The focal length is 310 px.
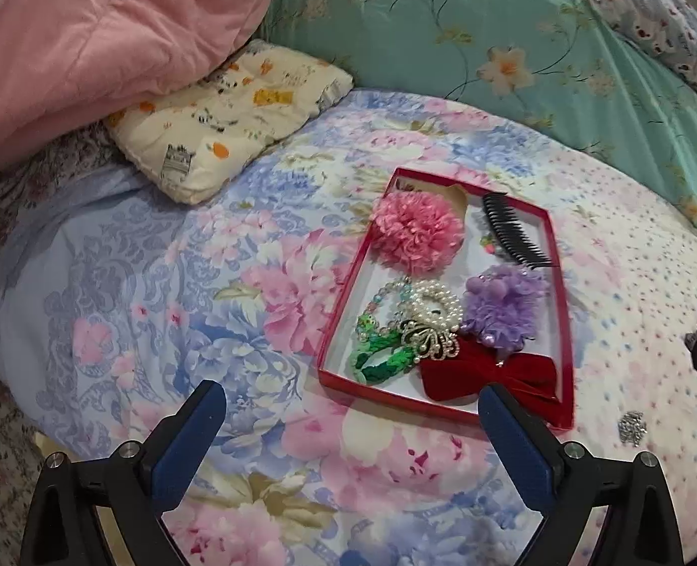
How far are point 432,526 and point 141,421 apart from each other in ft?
0.75

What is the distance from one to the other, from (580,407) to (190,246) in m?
0.44

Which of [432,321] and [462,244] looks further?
[462,244]

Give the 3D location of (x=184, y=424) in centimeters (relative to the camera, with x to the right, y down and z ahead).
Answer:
(-4.9, 4.1, 7.6)

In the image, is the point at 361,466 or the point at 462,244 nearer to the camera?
the point at 361,466

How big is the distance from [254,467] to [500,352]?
219 mm

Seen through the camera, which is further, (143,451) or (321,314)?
(321,314)

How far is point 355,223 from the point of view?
13.59 inches

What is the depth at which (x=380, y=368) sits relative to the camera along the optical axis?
0.762 feet

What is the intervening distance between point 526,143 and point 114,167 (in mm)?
689

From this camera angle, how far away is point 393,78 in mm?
526

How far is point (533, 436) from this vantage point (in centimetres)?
7.0

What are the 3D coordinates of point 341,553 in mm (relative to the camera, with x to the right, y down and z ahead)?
(-5, 168, 139)

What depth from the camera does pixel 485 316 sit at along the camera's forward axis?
0.24m

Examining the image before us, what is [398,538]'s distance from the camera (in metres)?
0.16

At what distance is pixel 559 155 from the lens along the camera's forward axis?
1.495 ft

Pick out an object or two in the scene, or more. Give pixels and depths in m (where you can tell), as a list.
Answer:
- silver brooch [430,345]: 0.237 m
- shallow red box [339,317]: 0.253 m
- pearl bracelet [432,310]
- pink ruffled flower [417,232]: 0.289 m
- small cream pillow [231,116]: 0.428 m
- green floral pillow [518,51]

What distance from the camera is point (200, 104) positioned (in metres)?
0.41
